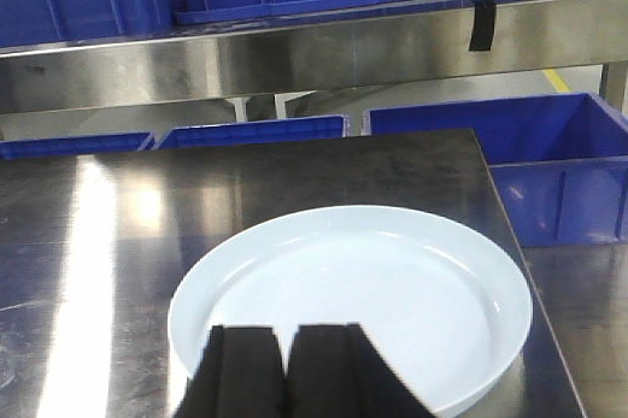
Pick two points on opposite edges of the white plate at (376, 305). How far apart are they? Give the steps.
Actual size: about 18.1 cm
Edges: (188, 273), (526, 331)
Size in the image = sqrt((526 - 188)^2 + (331 - 273)^2) = 343 px
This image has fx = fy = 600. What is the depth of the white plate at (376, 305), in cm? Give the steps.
Depth = focal length * actual size / size in the image = 600 * 18.1 / 343 = 31.7 cm
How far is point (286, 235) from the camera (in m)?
0.39
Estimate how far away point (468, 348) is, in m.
0.29
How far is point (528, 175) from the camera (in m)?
1.02
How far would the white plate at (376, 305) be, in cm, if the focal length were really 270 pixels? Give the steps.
Depth = focal length * actual size / size in the image = 270 * 18.1 / 343 = 14.2 cm
